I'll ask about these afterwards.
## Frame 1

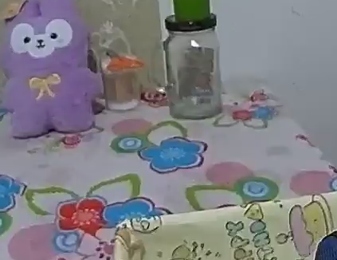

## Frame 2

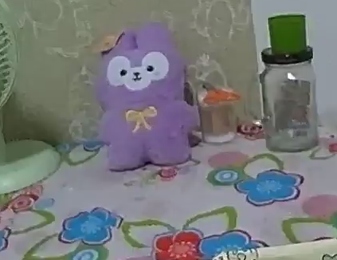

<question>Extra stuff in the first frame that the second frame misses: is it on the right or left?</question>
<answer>right</answer>
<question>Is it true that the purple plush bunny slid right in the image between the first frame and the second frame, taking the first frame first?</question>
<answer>yes</answer>
